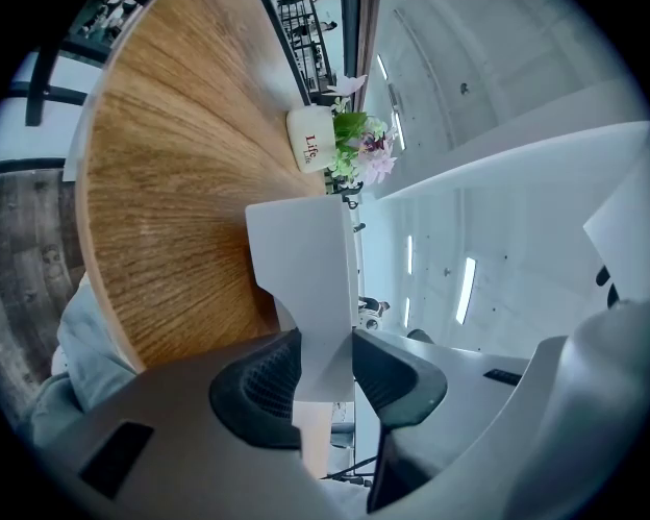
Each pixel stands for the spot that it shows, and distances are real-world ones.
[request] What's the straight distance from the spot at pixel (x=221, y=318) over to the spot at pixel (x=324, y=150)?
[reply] Going straight from the spot at pixel (x=221, y=318) to the spot at pixel (x=324, y=150) covers 277 millimeters.
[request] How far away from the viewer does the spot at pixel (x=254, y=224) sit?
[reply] Along the camera's viewing axis, the spot at pixel (x=254, y=224) is 90 millimeters out.
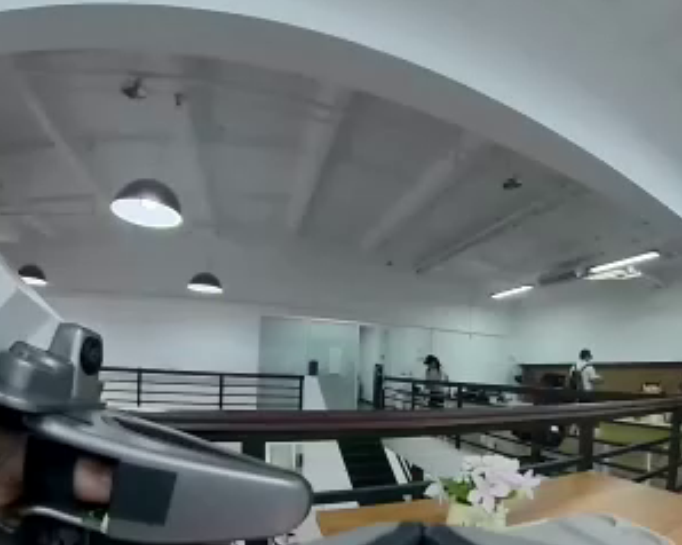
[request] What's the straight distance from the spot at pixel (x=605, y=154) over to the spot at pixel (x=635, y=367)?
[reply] Going straight from the spot at pixel (x=605, y=154) to the spot at pixel (x=635, y=367) covers 4650 millimeters.
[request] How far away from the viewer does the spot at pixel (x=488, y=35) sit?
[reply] Along the camera's viewing axis, the spot at pixel (x=488, y=35) is 1343 millimeters out.
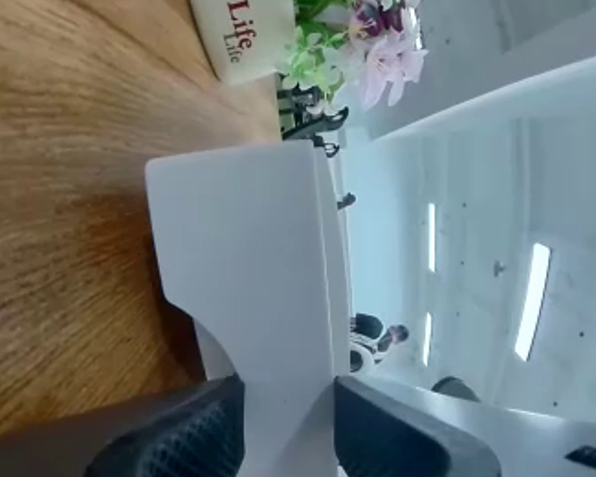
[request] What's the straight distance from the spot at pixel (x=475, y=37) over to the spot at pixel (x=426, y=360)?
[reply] Going straight from the spot at pixel (x=475, y=37) to the spot at pixel (x=426, y=360) covers 5917 millimeters.
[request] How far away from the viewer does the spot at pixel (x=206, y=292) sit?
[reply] Along the camera's viewing axis, the spot at pixel (x=206, y=292) is 92 millimeters out.
